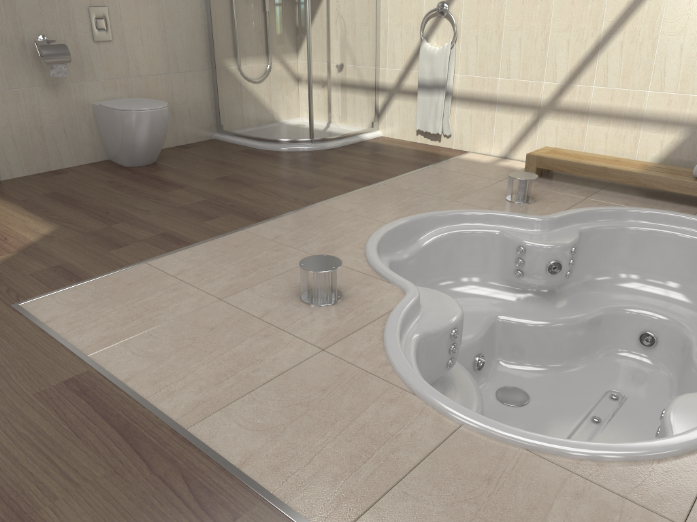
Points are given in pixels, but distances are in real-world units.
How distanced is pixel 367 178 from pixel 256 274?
142 centimetres

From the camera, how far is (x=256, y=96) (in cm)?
416

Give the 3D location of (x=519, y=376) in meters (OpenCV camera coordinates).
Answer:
(0.79, 0.54, 2.80)

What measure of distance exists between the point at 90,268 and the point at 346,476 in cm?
151

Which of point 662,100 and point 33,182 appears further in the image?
point 33,182

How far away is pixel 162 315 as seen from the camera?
6.64 ft

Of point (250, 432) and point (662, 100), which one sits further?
point (662, 100)

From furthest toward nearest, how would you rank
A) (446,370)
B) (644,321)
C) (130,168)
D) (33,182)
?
(130,168) → (33,182) → (644,321) → (446,370)

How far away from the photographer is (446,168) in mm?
3742

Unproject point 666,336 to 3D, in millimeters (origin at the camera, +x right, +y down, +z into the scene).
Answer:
(1481, 351, 2816)

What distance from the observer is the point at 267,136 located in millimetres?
4232

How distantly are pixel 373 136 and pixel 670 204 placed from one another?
2.18 meters

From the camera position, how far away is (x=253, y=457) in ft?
4.57

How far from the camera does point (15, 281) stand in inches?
89.2

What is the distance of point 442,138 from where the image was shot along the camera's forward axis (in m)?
4.27

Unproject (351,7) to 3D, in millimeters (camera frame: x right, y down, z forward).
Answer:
(21, -1711, 4073)

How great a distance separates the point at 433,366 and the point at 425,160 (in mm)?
2116

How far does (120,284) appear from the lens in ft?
7.36

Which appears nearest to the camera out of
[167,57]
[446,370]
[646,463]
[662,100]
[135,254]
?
[646,463]

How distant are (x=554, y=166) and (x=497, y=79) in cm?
79

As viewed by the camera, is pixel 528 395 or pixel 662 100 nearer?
pixel 528 395

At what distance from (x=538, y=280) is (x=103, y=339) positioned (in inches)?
74.7

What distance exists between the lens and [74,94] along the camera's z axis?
12.2 feet
